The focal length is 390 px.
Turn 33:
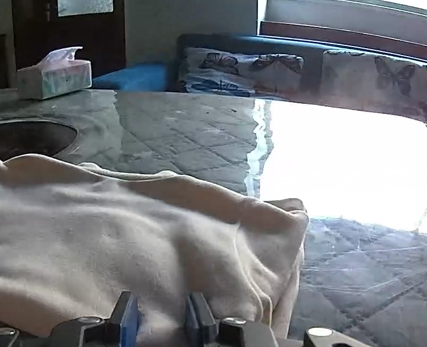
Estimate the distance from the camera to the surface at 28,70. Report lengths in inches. Approximately 25.8 in.
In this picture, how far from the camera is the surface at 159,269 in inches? Somewhere near 6.8 in.
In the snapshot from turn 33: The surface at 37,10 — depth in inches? Around 95.8 in.
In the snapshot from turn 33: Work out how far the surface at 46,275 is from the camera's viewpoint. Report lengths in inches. It's roughly 7.0 in from the lens.
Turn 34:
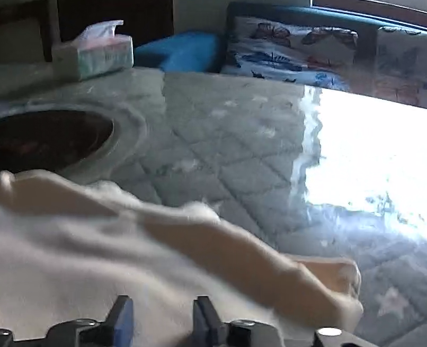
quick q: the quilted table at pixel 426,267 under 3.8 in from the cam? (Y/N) N
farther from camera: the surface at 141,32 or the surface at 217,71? That would be the surface at 141,32.
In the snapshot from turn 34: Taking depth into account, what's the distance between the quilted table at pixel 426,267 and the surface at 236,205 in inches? About 5.9 in, straight-line.
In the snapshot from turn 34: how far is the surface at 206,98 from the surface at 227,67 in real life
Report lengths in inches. It's about 50.4 in.
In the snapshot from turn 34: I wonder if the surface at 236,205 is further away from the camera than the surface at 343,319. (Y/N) Y
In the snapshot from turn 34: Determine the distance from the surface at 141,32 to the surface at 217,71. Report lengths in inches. 33.9 in or so.
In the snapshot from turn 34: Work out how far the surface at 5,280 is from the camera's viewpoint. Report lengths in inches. It's about 7.3 in away.
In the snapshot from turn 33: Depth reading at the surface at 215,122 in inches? Roughly 20.9 in.
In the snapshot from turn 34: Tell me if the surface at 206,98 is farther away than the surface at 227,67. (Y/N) N
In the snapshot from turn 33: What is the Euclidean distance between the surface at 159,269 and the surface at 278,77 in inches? I get 71.5 in.
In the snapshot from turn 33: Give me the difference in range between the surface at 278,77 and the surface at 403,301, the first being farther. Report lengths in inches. The surface at 278,77 is farther by 65.9 in.
